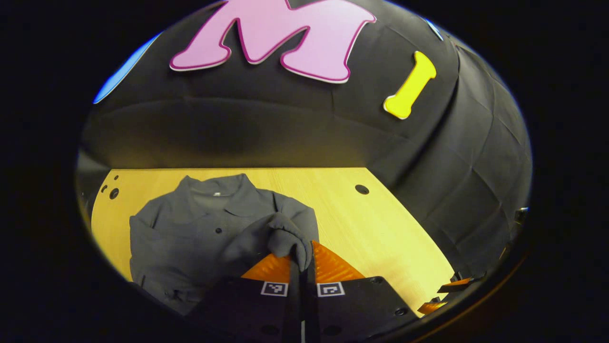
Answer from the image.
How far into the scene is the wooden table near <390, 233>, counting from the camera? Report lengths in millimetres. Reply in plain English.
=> Measured from the camera, the wooden table near <390, 233> is 354 millimetres away.
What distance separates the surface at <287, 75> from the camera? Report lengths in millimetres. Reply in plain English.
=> From the lens, the surface at <287, 75> is about 228 millimetres away.
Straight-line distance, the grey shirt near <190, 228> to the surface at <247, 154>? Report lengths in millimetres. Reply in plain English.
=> Between the grey shirt near <190, 228> and the surface at <247, 154>, the distance is 253 millimetres.
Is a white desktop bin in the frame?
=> Nope
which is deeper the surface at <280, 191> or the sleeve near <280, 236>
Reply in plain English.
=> Given the surface at <280, 191> and the sleeve near <280, 236>, the farther one from the lens is the surface at <280, 191>.
